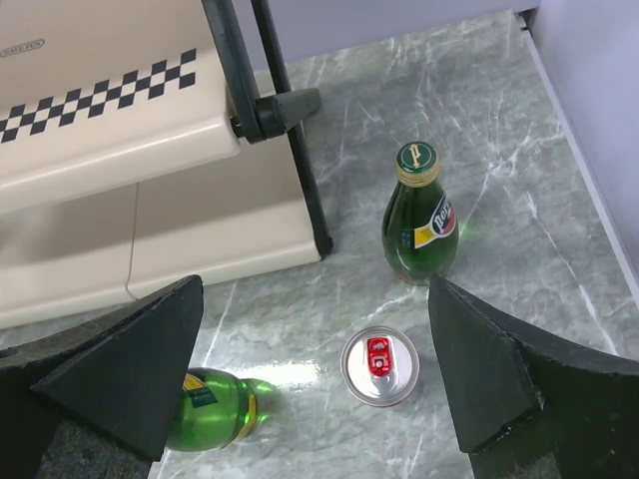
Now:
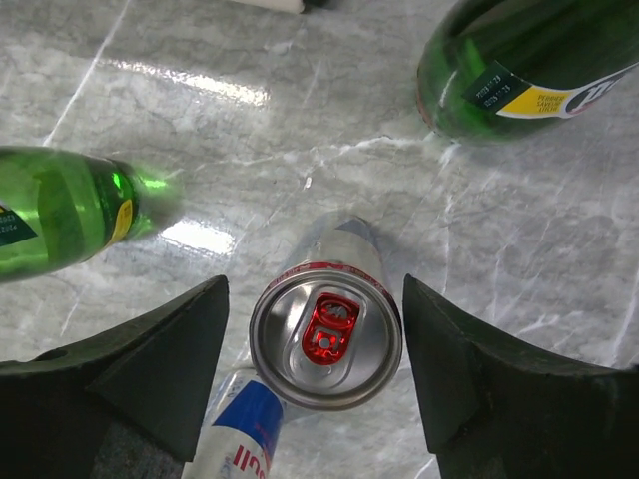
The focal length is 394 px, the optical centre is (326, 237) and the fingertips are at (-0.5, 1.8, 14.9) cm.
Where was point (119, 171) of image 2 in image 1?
[242, 381]
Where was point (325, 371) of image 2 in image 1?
[386, 380]
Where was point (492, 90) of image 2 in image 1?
[406, 240]
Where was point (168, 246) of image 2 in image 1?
[281, 425]
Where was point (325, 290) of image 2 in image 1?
[370, 337]
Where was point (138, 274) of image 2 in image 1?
[265, 457]
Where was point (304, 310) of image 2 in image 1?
[364, 355]
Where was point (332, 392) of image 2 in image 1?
[395, 393]
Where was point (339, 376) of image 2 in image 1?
[394, 380]
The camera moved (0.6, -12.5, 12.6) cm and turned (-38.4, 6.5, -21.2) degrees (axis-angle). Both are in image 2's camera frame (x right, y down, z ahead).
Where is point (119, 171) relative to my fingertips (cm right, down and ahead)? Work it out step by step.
In image 1: (242, 381)
Lens distortion: small
With the camera's turn undone = (242, 381) rotated by (38.4, -6.5, 21.2) degrees = (194, 60)
Shift in y = 60 - 171 = -111 px
Pixels from centre = 60 - 237 = -177 px
Depth = (focal length * move down - pixels from centre * move ahead) / shift = (394 * (-12.5) - (-177) * 12.6) / (-111) = (-4925 - (-2230.2)) / (-111) = -2694.8 / (-111) = 24.3 cm
Right of the camera: about -13.0 cm
Down from the camera: about -4.1 cm
From the fingertips = (right, down, depth) - fingertips = (-13.0, -4.1, 24.3) - (-0.5, 1.8, 14.9) = (-12.5, -5.9, 9.4) cm
Would closing now pinch that exact spot? no
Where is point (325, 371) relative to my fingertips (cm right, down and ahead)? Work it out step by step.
In image 1: (386, 380)
Lens distortion: small
With the camera's turn undone = (386, 380) rotated by (38.4, -6.5, 21.2) degrees = (335, 115)
Shift in y = 115 - 371 = -256 px
Pixels from centre = 115 - 237 = -122 px
Depth = (focal length * move down - pixels from centre * move ahead) / shift = (394 * (-12.5) - (-122) * 12.6) / (-256) = (-4925 - (-1537.2)) / (-256) = -3387.8 / (-256) = 13.2 cm
Right of the camera = (x - centre x) * depth / focal length = (325 - 326) * 13.2 / 394 = 0.0 cm
Down from the camera = (y - centre y) * depth / focal length = (371 - 237) * 13.2 / 394 = 4.5 cm
From the fingertips = (right, down, depth) - fingertips = (0.0, 4.5, 13.2) - (-0.5, 1.8, 14.9) = (0.5, 2.7, -1.7) cm
Would closing now pinch that exact spot? maybe
